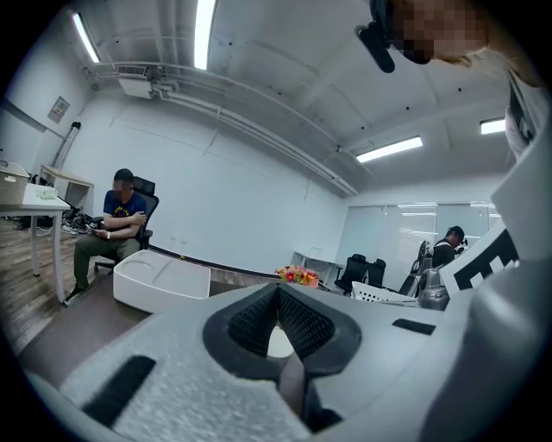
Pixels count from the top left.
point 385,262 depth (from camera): 2.13 m.
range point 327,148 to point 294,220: 2.01 m.
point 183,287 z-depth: 0.28 m.
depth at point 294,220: 3.03 m.
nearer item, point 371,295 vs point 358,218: Point 371,295.
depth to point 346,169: 3.43 m.
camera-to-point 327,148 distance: 2.92 m.
